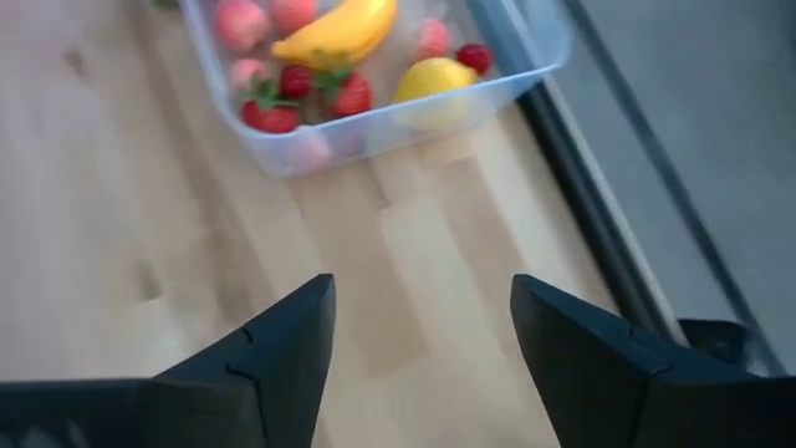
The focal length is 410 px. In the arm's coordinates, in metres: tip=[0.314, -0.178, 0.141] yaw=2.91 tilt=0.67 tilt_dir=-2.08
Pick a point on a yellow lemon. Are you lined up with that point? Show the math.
Yellow lemon: at (435, 80)
Going straight down, the gripper lands at: (363, 318)
Gap right in the image ≈ 0.035 m
Gap up in the image ≈ 0.144 m
Image right, in the arm's axes = (cos(yaw), sin(yaw)) = (cos(2.91), sin(2.91)) = (-0.973, 0.230)
Image up, in the arm's axes = (-sin(yaw), cos(yaw)) = (-0.230, -0.973)
Move = gap right · image right + gap up · image up = 0.035 · (-0.973, 0.230) + 0.144 · (-0.230, -0.973) = (-0.067, -0.132) m
New position = tip + move = (0.314, -0.178) + (-0.067, -0.132) = (0.247, -0.310) m
Distance to move = √((-0.067)² + (-0.132)²) = 0.148 m
Lined up (within 0.02 m)? 0.148 ≥ 0.02, so no
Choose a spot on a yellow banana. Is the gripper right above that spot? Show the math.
Yellow banana: at (333, 32)
Going straight down, the gripper lands at: (363, 318)
Gap right in the image ≈ -0.029 m
Gap up in the image ≈ 0.173 m
Image right, in the arm's axes = (cos(yaw), sin(yaw)) = (cos(2.91), sin(2.91)) = (-0.973, 0.230)
Image up, in the arm's axes = (-sin(yaw), cos(yaw)) = (-0.230, -0.973)
Move = gap right · image right + gap up · image up = -0.029 · (-0.973, 0.230) + 0.173 · (-0.230, -0.973) = (-0.012, -0.175) m
New position = tip + move = (0.314, -0.178) + (-0.012, -0.175) = (0.302, -0.353) m
Distance to move = √((-0.012)² + (-0.175)²) = 0.175 m
Lined up (within 0.02 m)? 0.175 ≥ 0.02, so no
